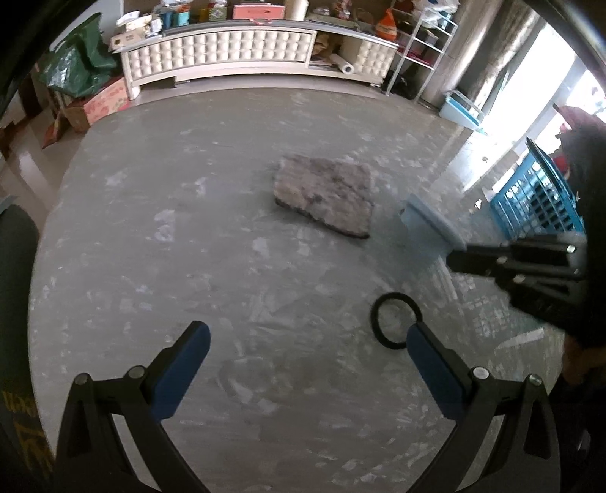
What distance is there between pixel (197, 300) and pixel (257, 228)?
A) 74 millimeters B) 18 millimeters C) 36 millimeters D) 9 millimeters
A) 74 millimeters
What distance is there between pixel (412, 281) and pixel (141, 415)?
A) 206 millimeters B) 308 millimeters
A) 206 millimeters
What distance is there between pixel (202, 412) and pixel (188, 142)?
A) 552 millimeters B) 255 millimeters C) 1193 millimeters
B) 255 millimeters
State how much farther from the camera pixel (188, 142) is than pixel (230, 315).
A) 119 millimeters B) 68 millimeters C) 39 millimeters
B) 68 millimeters
